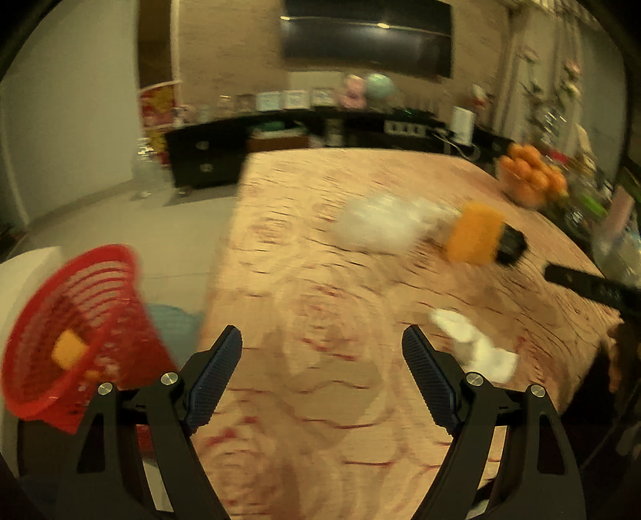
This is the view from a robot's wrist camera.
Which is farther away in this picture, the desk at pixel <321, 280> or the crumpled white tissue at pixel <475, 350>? the desk
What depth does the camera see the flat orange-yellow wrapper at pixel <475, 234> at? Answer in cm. 23.5 centimetres
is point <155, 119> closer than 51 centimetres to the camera no
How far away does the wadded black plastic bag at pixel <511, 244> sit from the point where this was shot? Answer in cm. 23.7 centimetres
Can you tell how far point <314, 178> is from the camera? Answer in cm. 44.6 centimetres
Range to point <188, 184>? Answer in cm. 128.2 centimetres
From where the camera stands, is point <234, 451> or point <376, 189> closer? point <234, 451>
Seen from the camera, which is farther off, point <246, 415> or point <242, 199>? point <242, 199>
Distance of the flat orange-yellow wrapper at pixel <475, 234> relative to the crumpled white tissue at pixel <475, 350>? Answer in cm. 14.1 centimetres
